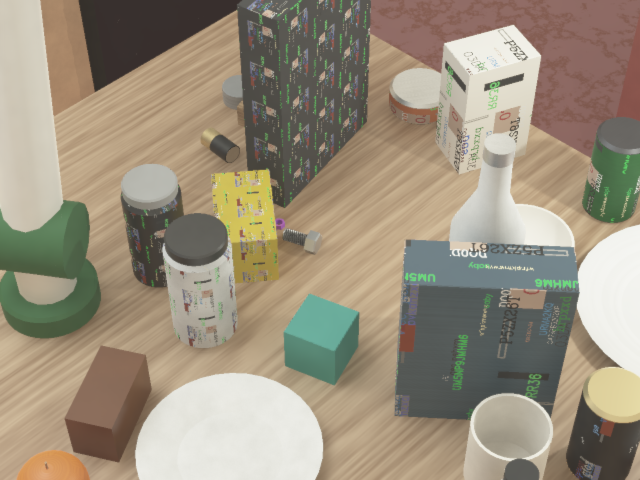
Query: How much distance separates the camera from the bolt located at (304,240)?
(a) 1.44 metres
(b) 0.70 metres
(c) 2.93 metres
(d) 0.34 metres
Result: a
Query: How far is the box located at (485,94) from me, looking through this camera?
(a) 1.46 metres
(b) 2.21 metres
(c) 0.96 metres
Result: a
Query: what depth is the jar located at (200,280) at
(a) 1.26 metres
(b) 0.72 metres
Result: a
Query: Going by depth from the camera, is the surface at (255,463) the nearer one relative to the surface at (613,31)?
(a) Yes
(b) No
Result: a
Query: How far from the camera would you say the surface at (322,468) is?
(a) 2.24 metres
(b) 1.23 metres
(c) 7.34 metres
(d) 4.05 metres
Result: b
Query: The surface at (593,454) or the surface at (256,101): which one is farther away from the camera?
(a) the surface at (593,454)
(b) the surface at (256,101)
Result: b
